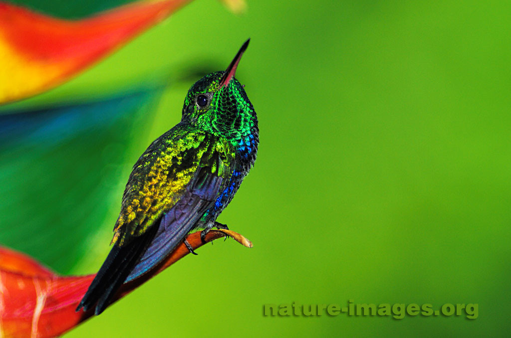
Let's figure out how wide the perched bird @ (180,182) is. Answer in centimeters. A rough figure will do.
3 centimeters
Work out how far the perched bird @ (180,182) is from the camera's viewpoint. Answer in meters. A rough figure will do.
0.21 meters
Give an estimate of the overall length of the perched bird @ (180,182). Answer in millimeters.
88 millimeters
